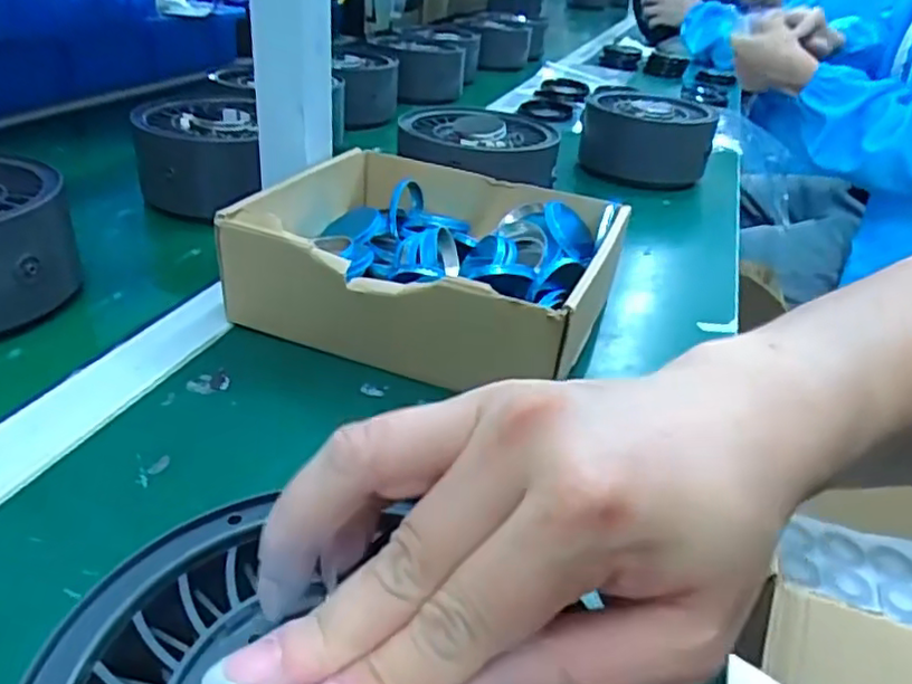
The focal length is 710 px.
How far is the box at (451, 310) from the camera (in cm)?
45.4
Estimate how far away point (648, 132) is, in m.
0.727
